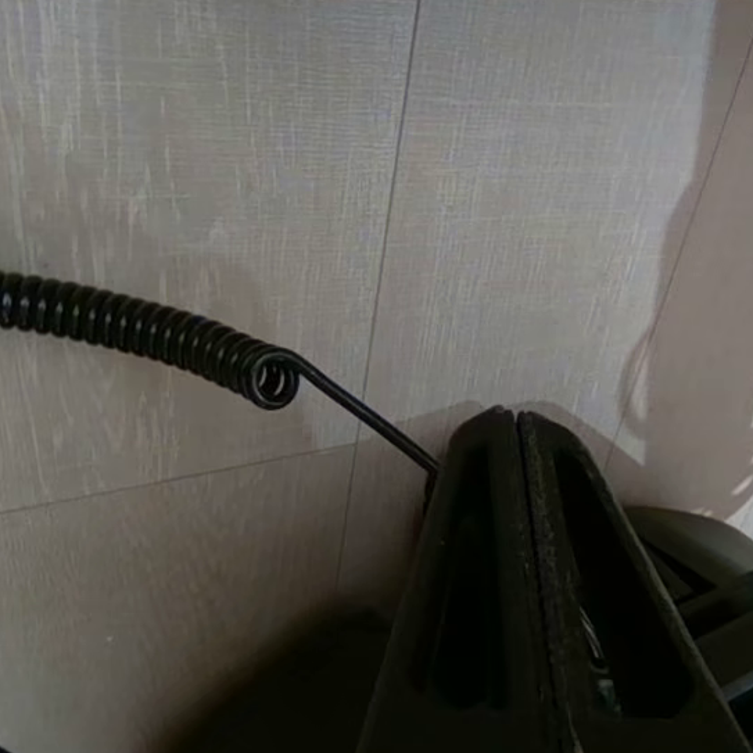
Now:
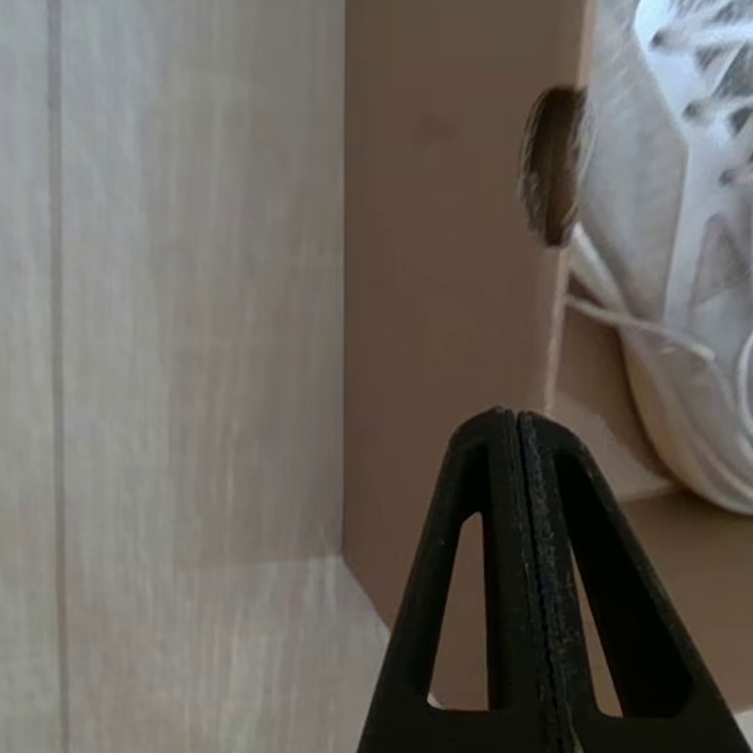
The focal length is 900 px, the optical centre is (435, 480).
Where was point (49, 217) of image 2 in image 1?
out of view
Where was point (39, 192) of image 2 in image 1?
out of view
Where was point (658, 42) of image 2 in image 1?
out of view
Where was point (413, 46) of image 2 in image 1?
out of view
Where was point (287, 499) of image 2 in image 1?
out of view
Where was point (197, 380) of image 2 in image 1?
out of view
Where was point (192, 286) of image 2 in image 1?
out of view
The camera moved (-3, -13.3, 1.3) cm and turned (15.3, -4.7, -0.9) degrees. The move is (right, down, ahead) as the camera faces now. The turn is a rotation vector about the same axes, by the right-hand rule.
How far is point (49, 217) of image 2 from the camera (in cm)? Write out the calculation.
Same point in image 1: out of view, so can't triangulate
Estimated depth ≈ 23.6 cm
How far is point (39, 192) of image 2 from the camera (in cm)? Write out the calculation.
Same point in image 1: out of view, so can't triangulate
Estimated depth ≈ 23.2 cm
